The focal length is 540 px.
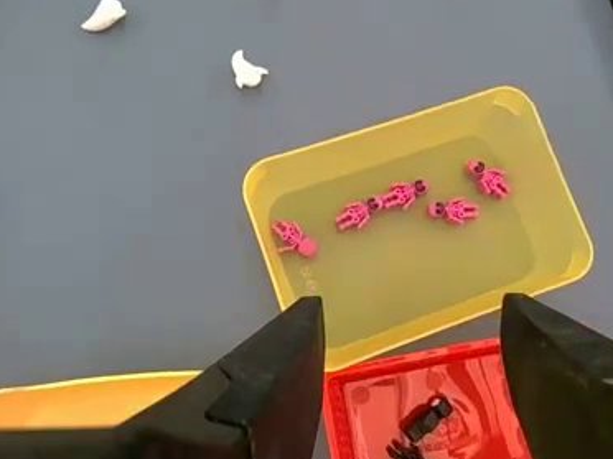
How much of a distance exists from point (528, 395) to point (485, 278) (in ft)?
0.94

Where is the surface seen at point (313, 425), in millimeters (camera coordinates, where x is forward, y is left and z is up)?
(93, -1, -34)

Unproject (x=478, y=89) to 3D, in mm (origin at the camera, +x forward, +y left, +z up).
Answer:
(389, -128, 104)

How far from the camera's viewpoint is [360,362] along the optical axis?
306 mm

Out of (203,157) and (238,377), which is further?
(203,157)

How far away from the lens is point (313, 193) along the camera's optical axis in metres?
0.37

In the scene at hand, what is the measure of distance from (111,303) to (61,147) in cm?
11.4

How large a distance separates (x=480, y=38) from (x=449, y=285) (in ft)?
0.62

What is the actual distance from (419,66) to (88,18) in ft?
0.79

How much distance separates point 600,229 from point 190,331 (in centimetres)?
29.6

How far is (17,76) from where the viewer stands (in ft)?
1.30

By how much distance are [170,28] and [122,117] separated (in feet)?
0.24

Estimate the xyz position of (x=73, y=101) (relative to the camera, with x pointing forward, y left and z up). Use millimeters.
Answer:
(391, 161, 89)

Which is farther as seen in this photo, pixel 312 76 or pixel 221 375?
pixel 312 76

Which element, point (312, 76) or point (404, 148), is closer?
point (404, 148)

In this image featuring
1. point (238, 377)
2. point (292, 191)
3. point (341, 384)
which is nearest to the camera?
point (238, 377)

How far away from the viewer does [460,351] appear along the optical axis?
0.30 metres

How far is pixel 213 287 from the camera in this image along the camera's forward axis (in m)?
0.36

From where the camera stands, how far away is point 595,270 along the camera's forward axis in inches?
14.30

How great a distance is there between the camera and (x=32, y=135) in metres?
0.39

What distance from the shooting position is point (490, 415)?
0.35 metres

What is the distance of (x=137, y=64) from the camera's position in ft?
1.30

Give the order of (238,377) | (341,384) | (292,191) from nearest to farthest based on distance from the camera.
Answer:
(238,377) → (341,384) → (292,191)
